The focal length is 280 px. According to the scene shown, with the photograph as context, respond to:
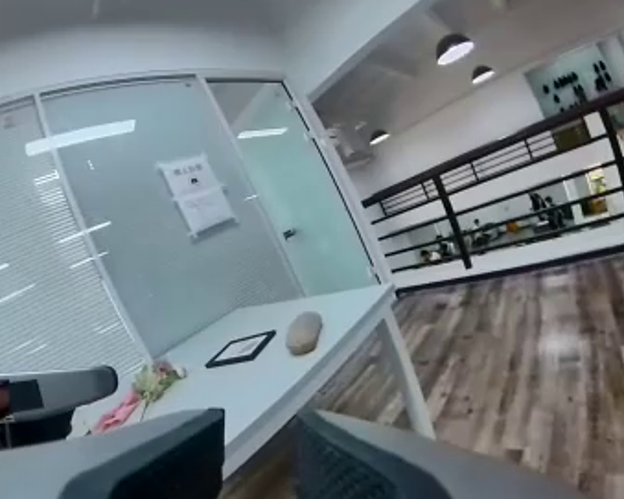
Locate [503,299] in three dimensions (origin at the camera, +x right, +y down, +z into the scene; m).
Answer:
(1.334, 0.312, 1.783)

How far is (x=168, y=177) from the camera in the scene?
1457 mm

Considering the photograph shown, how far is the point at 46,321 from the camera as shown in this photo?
85.4 centimetres

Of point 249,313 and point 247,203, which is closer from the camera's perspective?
point 249,313

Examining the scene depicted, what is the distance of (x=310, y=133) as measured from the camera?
2531 mm

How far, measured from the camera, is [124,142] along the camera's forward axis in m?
1.325

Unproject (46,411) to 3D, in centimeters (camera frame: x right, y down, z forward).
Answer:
(-16.4, 10.1, 10.8)

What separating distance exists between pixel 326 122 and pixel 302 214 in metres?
3.707

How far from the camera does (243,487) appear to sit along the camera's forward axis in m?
1.113

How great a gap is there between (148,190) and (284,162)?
45.18 inches

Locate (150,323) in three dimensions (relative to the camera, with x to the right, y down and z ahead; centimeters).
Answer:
(-79.9, 36.2, 119.7)

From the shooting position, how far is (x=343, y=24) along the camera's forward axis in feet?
6.878

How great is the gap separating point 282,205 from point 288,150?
0.553 metres

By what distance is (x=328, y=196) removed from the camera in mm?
2484

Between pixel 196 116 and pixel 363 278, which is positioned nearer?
pixel 196 116

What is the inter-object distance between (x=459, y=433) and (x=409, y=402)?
1.310ft

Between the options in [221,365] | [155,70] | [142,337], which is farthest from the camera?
[155,70]

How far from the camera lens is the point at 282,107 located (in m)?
2.416

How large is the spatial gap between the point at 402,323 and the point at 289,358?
5.810 ft

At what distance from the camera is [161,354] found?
1.188 metres

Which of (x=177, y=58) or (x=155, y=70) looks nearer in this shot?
(x=155, y=70)

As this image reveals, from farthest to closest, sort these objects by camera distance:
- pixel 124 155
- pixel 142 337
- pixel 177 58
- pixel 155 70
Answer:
pixel 177 58 → pixel 155 70 → pixel 124 155 → pixel 142 337

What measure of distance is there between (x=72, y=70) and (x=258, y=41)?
1740mm
